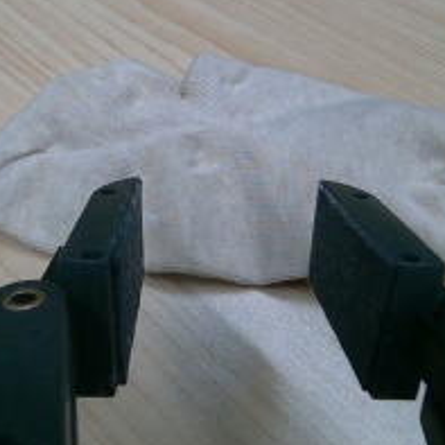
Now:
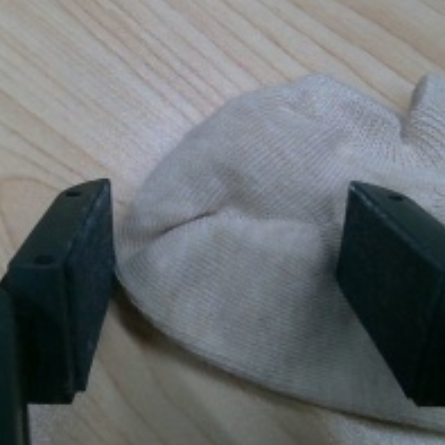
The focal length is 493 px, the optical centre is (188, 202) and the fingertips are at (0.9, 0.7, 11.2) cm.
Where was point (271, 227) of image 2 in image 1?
[80, 153]
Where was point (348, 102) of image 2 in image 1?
[139, 73]
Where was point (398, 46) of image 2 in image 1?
[203, 43]
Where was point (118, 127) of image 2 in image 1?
out of view
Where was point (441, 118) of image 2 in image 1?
[205, 79]
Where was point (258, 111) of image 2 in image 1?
[74, 81]
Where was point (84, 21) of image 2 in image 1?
out of view
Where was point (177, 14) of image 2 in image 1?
[40, 31]
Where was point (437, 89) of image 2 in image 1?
[204, 60]
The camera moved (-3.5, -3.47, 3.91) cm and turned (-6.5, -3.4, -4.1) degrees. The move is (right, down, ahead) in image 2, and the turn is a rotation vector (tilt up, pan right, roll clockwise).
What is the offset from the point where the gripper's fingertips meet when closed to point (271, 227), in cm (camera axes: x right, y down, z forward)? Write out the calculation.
Match in image 1: (80, 153)
Lens distortion: small
With the camera's turn undone = (80, 153) rotated by (6.5, 3.4, 4.1) degrees = (114, 90)
Shift in x = 114 − 271 = -157 px
Pixels from centre = 114 − 188 = -74 px
Depth = (focal length × move right − pixels from centre × move ahead) ÷ shift = (493 × (-3.5) − (-74) × 3.91) ÷ (-157) = (-1725.5 − (-289.34)) ÷ (-157) = -1436.16 ÷ (-157) = 9.1 cm
Right of the camera = (x − centre x) × depth ÷ focal length = (271 − 188) × 9.1 ÷ 493 = 1.5 cm
Down from the camera = (y − centre y) × depth ÷ focal length = (227 − 202) × 9.1 ÷ 493 = 0.5 cm
From the fingertips = (right, down, depth) − fingertips = (1.5, 0.5, 9.1) − (0.9, 0.7, 11.2) = (0.6, -0.2, -2.1) cm
Would the fingertips close on that exact spot? yes
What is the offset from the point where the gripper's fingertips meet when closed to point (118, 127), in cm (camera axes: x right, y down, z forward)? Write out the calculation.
Match in image 1: out of view, so can't triangulate
Depth by eye ≈ 12.6 cm
Right of the camera = (x − centre x) × depth ÷ focal length = (118 − 188) × 12.6 ÷ 493 = -1.8 cm
Down from the camera = (y − centre y) × depth ÷ focal length = (127 − 202) × 12.6 ÷ 493 = -1.9 cm
From the fingertips = (right, down, depth) − fingertips = (-1.8, -1.9, 12.6) − (0.9, 0.7, 11.2) = (-2.7, -2.6, 1.4) cm
Would the fingertips close on that exact spot? no
